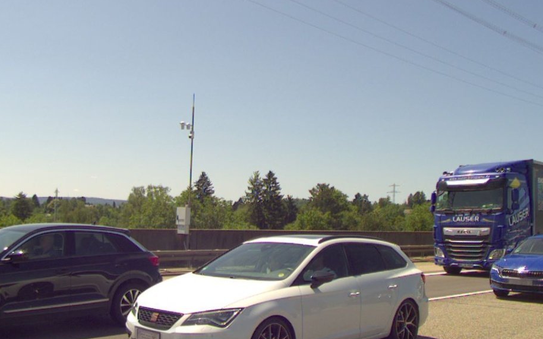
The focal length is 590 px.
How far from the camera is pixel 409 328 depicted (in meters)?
7.70

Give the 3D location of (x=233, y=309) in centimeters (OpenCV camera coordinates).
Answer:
(-36, 128, 553)

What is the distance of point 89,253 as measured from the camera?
8163 millimetres

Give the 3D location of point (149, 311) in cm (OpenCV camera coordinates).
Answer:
(-124, 138, 579)

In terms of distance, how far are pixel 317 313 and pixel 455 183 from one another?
16226 millimetres

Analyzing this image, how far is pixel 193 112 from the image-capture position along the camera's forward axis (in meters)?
21.0

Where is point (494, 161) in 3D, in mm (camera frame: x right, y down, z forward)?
(7598, -214, 21898)

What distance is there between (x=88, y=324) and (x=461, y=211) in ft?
50.8

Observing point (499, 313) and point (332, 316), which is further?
point (499, 313)

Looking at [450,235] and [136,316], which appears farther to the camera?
[450,235]

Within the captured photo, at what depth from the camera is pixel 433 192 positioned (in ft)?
71.9

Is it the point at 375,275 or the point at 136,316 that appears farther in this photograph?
the point at 375,275

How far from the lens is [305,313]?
6117mm

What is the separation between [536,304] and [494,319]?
116 inches

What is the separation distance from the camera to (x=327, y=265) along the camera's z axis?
284 inches

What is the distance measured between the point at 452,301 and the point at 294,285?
25.1 ft

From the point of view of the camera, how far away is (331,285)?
6.57 meters

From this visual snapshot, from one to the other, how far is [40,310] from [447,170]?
56.5 feet

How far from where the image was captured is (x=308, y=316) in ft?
20.2

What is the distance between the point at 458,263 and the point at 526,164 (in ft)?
13.1

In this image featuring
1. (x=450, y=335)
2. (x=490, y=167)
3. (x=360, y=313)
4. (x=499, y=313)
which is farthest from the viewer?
(x=490, y=167)

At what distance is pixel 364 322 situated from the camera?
6916mm

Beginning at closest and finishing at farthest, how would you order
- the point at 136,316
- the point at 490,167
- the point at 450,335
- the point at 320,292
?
the point at 136,316, the point at 320,292, the point at 450,335, the point at 490,167
